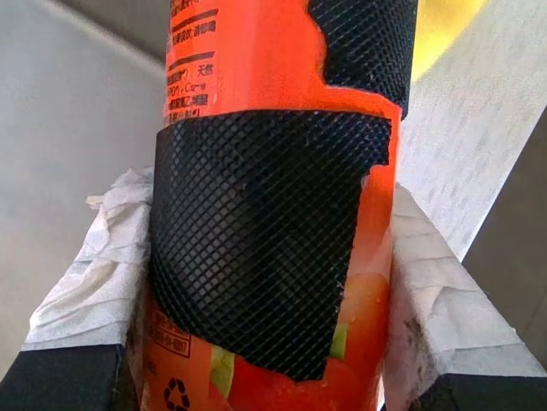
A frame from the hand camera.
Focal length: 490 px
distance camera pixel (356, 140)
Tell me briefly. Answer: The depth of pixel (356, 140) is 0.100 metres.
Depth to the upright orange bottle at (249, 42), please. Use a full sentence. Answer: The upright orange bottle at (249, 42) has a depth from the camera of 0.100 metres.
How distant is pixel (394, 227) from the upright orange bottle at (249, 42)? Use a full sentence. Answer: Measured point to point, the upright orange bottle at (249, 42) and pixel (394, 227) are 0.054 metres apart.
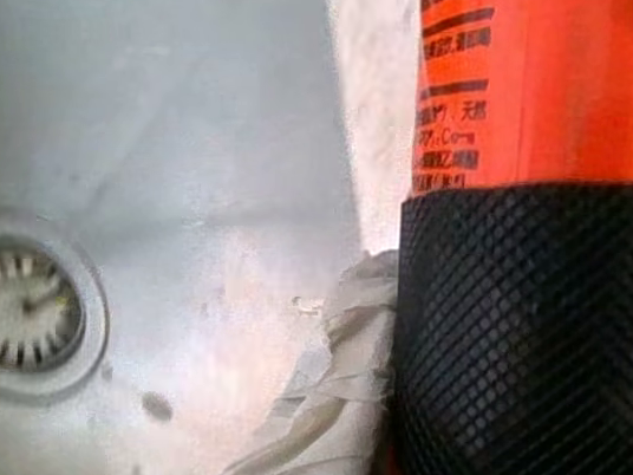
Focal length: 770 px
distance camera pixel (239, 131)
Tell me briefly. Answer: The depth of pixel (239, 131) is 0.458 metres.
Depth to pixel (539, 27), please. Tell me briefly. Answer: Pixel (539, 27) has a depth from the camera of 0.092 metres.
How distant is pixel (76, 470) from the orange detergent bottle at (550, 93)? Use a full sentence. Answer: Measured point to point, the orange detergent bottle at (550, 93) and pixel (76, 470) are 0.485 metres apart.
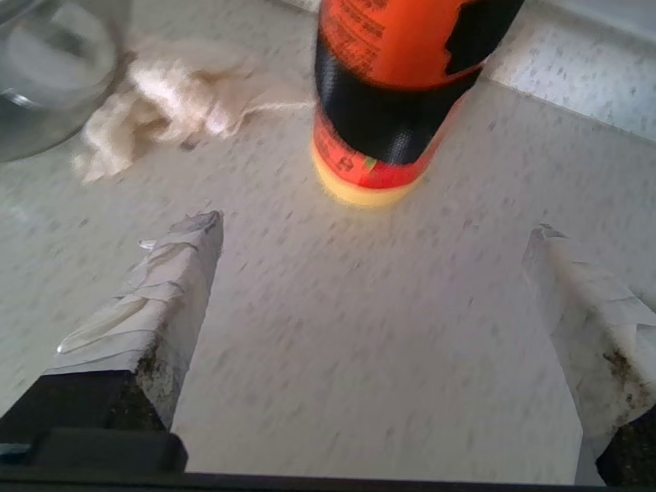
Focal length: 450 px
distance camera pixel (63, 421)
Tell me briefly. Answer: The depth of pixel (63, 421) is 0.066 metres.
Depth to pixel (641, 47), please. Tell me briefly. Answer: Pixel (641, 47) has a depth from the camera of 0.225 metres.
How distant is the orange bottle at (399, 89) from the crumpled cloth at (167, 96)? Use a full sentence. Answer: Measured point to point, the crumpled cloth at (167, 96) and the orange bottle at (399, 89) are 0.110 metres apart.
